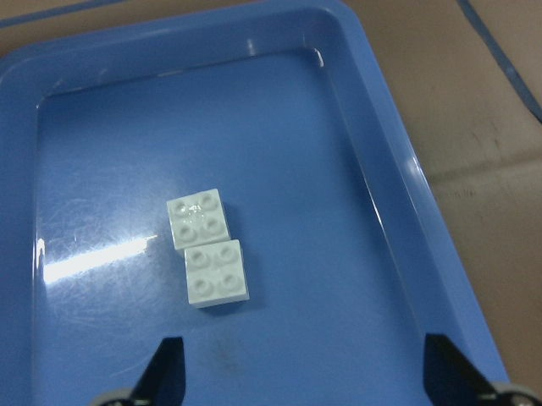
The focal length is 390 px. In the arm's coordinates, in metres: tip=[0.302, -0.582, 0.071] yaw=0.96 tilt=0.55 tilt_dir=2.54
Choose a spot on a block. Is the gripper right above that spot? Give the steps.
Block: pixel (215, 270)
Going straight down, the gripper lands at: (296, 355)
Error right in the picture ≈ -0.044 m
Error up in the picture ≈ 0.045 m
Picture right, in the arm's axes = (cos(yaw), sin(yaw)) = (cos(0.96), sin(0.96)) = (0.574, 0.819)
Picture up, in the arm's axes = (-sin(yaw), cos(yaw)) = (-0.819, 0.574)
Move = error right · picture right + error up · picture up = -0.044 · (0.574, 0.819) + 0.045 · (-0.819, 0.574) = (-0.062, -0.010) m
New position = tip + move = (0.302, -0.582) + (-0.062, -0.010) = (0.240, -0.592) m
Distance to move = √((-0.062)² + (-0.010)²) = 0.063 m
Lined up (within 0.02 m)? 0.063 ≥ 0.02, so no
